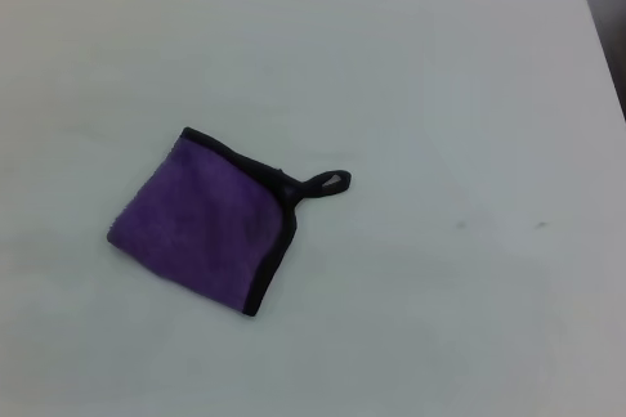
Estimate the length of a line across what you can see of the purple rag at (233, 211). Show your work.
Actual span ≈ 11.4 cm
Endpoints: (164, 160), (286, 250)
Span in the image = √((286 - 164)² + (250 - 160)²) = 152 px
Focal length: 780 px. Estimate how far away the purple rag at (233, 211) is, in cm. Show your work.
Distance from the camera = focal length · actual span / span in the image = 780 · 11.4 / 152 = 58.5 cm
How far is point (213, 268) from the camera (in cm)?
53.7
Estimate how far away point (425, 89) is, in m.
0.64
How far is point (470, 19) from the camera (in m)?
0.68
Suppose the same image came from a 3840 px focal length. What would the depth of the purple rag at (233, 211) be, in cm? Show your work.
Distance from the camera = focal length · actual span / span in the image = 3840 · 11.4 / 152 = 288.0 cm
